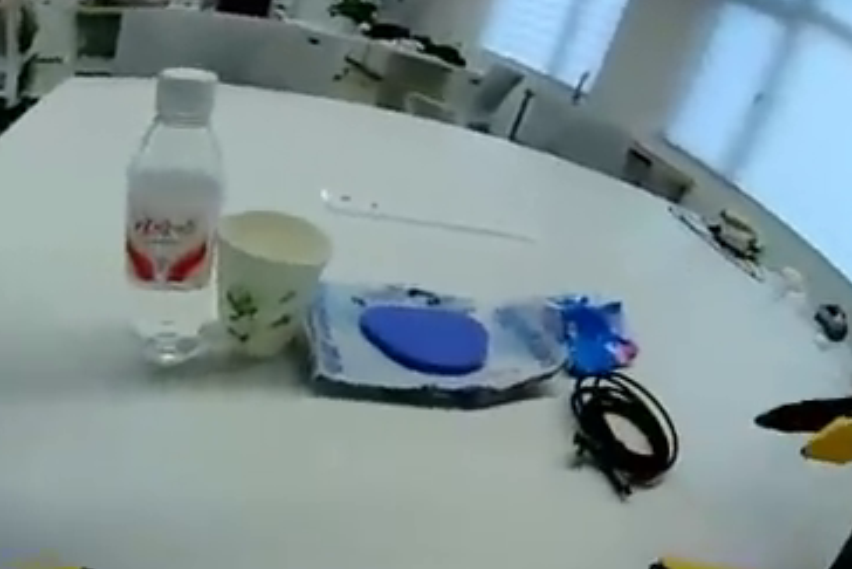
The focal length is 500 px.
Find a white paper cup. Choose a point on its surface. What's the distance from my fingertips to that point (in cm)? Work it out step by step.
Where the fingertips would meet: at (362, 547), depth ~ 12.4 cm
White paper cup: at (272, 254), depth ~ 30.0 cm
Ahead = object depth - fingertip depth = 30.0 - 12.4 = 17.6 cm
Right of the fingertips ~ -5.9 cm
Down from the fingertips ~ -11.4 cm
Distance = sqrt(ahead**2 + right**2 + down**2) = sqrt(17.6**2 + (-5.9)**2 + (-11.4)**2) = 21.8 cm
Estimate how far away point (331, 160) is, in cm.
67.1
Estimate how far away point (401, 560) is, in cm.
24.5
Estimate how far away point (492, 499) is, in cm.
29.4
